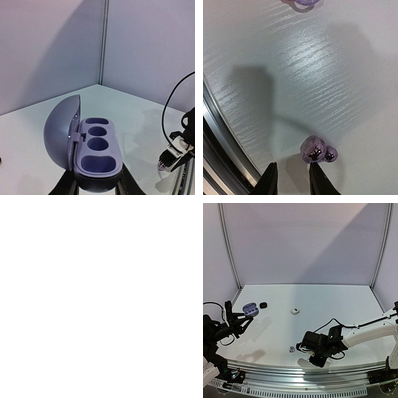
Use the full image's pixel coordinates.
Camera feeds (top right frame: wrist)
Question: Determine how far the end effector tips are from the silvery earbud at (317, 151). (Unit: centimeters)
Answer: 2.2 centimeters

